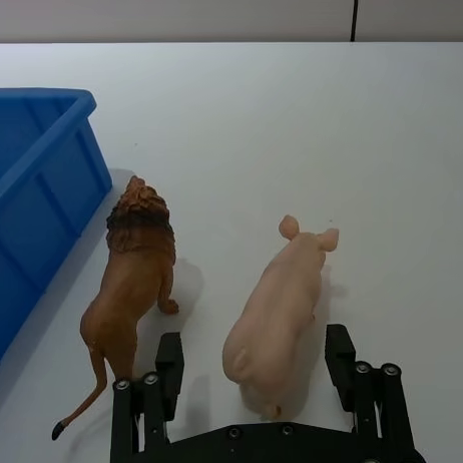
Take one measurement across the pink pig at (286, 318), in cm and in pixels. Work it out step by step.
Physical span ~ 3.0 cm
Opposite edges: (245, 305), (309, 326)
Apparent span = sqrt((309 - 245)**2 + (326 - 305)**2) = 67 px
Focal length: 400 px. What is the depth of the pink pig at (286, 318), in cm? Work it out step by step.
Depth = focal length * physical span / apparent span = 400 * 3.0 / 67 = 17.9 cm
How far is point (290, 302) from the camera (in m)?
0.175
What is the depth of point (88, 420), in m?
0.189
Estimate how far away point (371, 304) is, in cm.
21.7
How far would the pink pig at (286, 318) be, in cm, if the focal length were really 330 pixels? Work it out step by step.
Depth = focal length * physical span / apparent span = 330 * 3.0 / 67 = 14.8 cm
